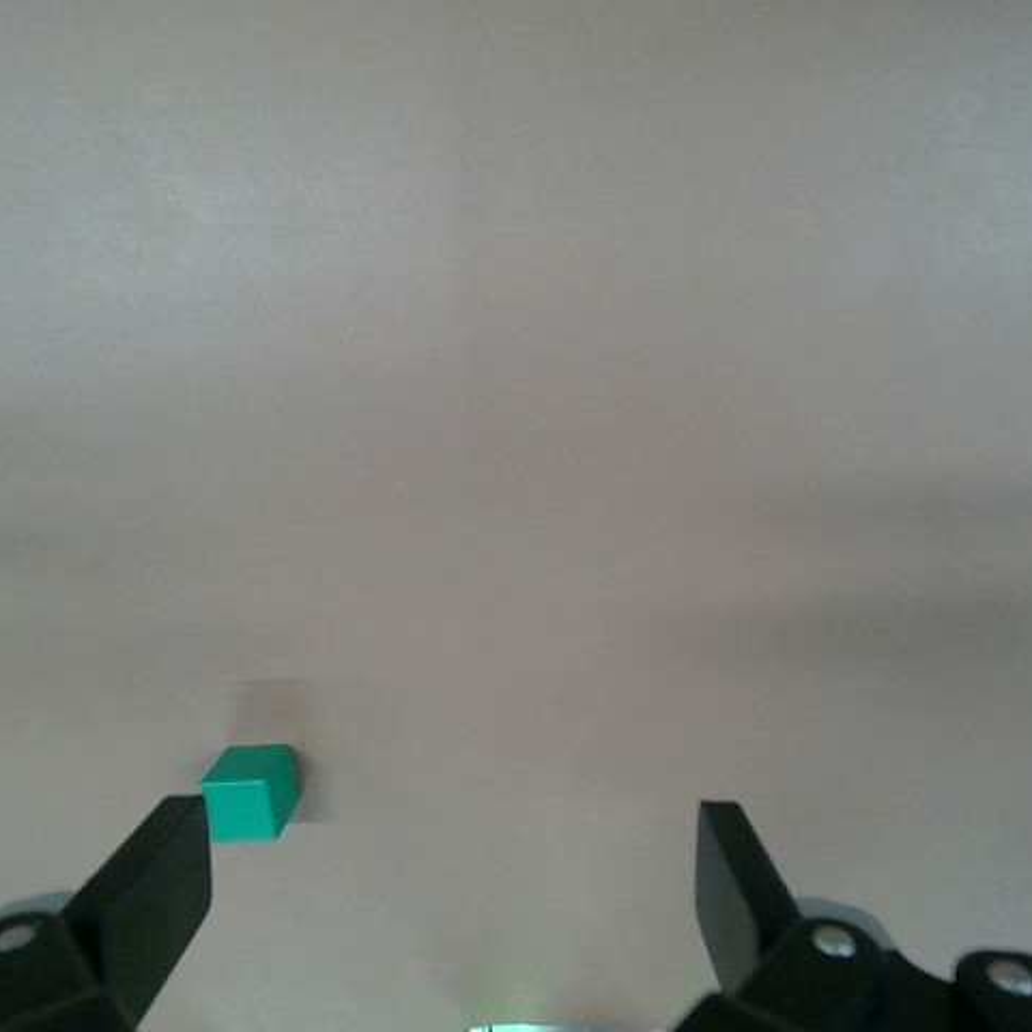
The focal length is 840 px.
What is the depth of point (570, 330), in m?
0.529
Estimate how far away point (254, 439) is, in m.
0.561
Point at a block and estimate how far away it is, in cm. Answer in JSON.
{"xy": [250, 790], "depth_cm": 57.3}
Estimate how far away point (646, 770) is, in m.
0.603
